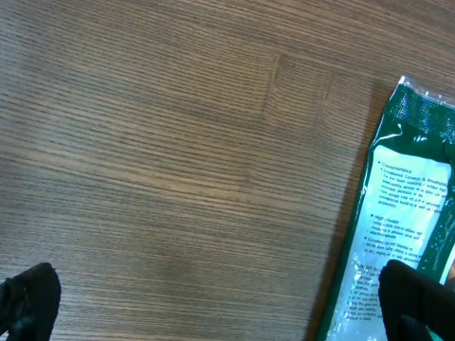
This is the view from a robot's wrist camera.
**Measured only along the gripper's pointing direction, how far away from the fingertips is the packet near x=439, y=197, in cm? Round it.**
Around 11 centimeters to go.

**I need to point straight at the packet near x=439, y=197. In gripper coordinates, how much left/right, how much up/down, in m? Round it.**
Go 0.15 meters to the right and 0.03 meters down.

